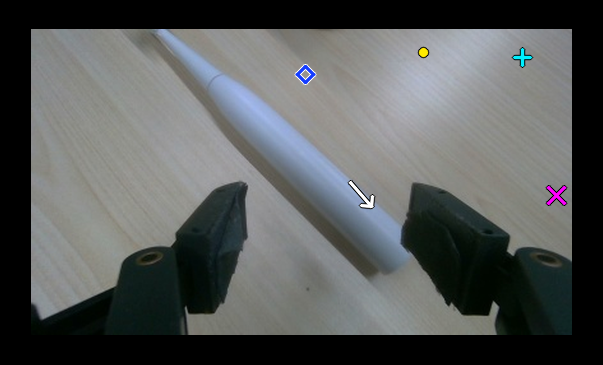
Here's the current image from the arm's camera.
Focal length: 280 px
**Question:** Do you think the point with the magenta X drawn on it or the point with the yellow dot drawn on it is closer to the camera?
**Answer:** the point with the magenta X drawn on it

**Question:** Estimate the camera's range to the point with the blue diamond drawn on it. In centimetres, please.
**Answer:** 21 centimeters

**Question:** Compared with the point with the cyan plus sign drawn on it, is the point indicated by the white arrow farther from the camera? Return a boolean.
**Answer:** false

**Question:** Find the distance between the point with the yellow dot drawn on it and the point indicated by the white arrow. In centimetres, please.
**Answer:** 19 centimeters

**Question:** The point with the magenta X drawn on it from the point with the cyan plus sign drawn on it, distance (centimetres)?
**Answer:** 16 centimeters

